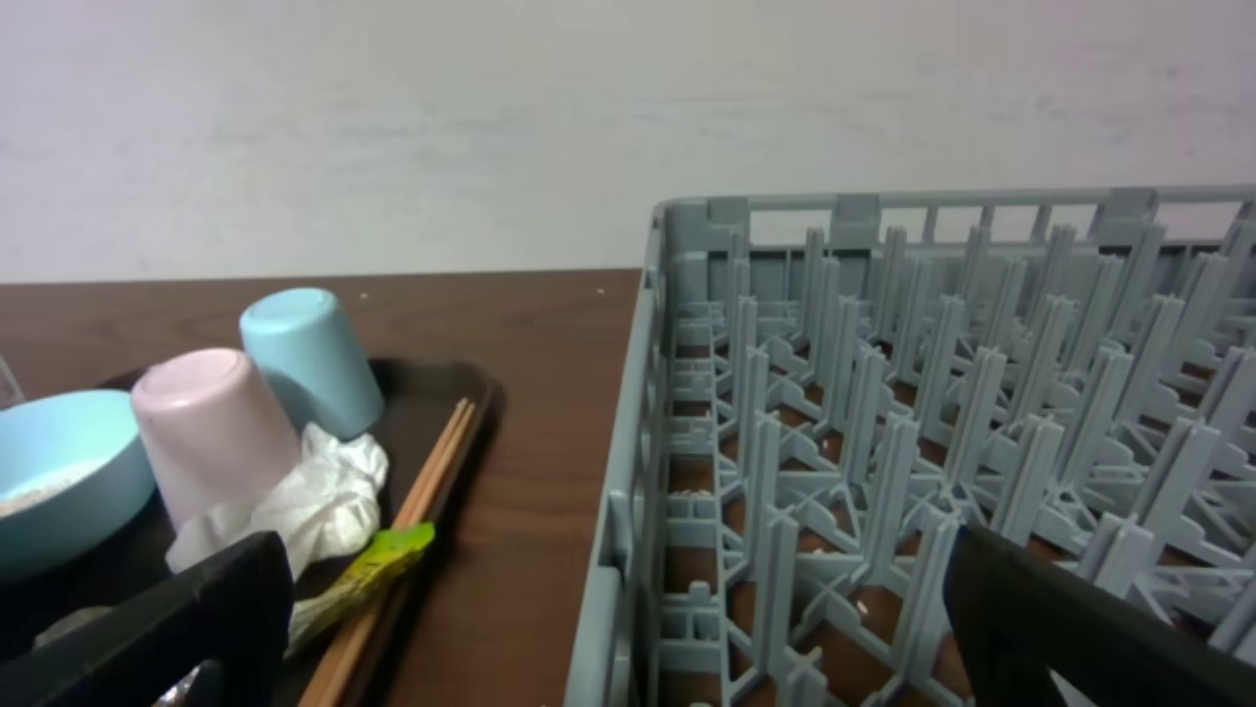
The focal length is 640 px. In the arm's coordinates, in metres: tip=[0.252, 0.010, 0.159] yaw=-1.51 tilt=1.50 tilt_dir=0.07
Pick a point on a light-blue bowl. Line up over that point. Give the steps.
Light-blue bowl: at (67, 433)
Spot straight below the gripper: below the image
Gap right in the image: about -0.346 m
Gap up in the image: about 0.239 m
Image right, in the arm's axes = (cos(yaw), sin(yaw)) = (cos(-1.51), sin(-1.51)) = (0.061, -0.998)
Image up, in the arm's axes = (-sin(yaw), cos(yaw)) = (0.998, 0.061)
Move = gap right * image right + gap up * image up = -0.346 * (0.061, -0.998) + 0.239 * (0.998, 0.061) = (0.217, 0.360) m
Goal = tip + move = (0.252, 0.010) + (0.217, 0.360) = (0.469, 0.370) m
Length of the move = sqrt(0.217^2 + 0.360^2) = 0.420 m
Already lined up (within 0.02 m)? 0.420 >= 0.02, so no
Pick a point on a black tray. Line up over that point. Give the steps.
Black tray: at (120, 568)
Spot straight below the gripper: below the image
Gap right in the image: about -0.271 m
Gap up in the image: about 0.161 m
Image right, in the arm's axes = (cos(yaw), sin(yaw)) = (cos(-1.51), sin(-1.51)) = (0.061, -0.998)
Image up, in the arm's axes = (-sin(yaw), cos(yaw)) = (0.998, 0.061)
Move = gap right * image right + gap up * image up = -0.271 * (0.061, -0.998) + 0.161 * (0.998, 0.061) = (0.144, 0.280) m
Goal = tip + move = (0.252, 0.010) + (0.144, 0.280) = (0.396, 0.290) m
Length of the move = sqrt(0.144^2 + 0.280^2) = 0.315 m
Already lined up (within 0.02 m)? 0.315 >= 0.02, so no
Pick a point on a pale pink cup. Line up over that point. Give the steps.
Pale pink cup: at (216, 429)
Spot straight below the gripper: below the image
Gap right in the image: about -0.206 m
Gap up in the image: about 0.184 m
Image right, in the arm's axes = (cos(yaw), sin(yaw)) = (cos(-1.51), sin(-1.51)) = (0.061, -0.998)
Image up, in the arm's axes = (-sin(yaw), cos(yaw)) = (0.998, 0.061)
Move = gap right * image right + gap up * image up = -0.206 * (0.061, -0.998) + 0.184 * (0.998, 0.061) = (0.171, 0.217) m
Goal = tip + move = (0.252, 0.010) + (0.171, 0.217) = (0.423, 0.227) m
Length of the move = sqrt(0.171^2 + 0.217^2) = 0.276 m
Already lined up (within 0.02 m)? 0.276 >= 0.02, so no
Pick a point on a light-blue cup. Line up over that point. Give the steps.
Light-blue cup: at (303, 346)
Spot straight below the gripper: below the image
Gap right in the image: about -0.196 m
Gap up in the image: about 0.258 m
Image right, in the arm's axes = (cos(yaw), sin(yaw)) = (cos(-1.51), sin(-1.51)) = (0.061, -0.998)
Image up, in the arm's axes = (-sin(yaw), cos(yaw)) = (0.998, 0.061)
Move = gap right * image right + gap up * image up = -0.196 * (0.061, -0.998) + 0.258 * (0.998, 0.061) = (0.246, 0.211) m
Goal = tip + move = (0.252, 0.010) + (0.246, 0.211) = (0.498, 0.221) m
Length of the move = sqrt(0.246^2 + 0.211^2) = 0.324 m
Already lined up (within 0.02 m)? 0.324 >= 0.02, so no
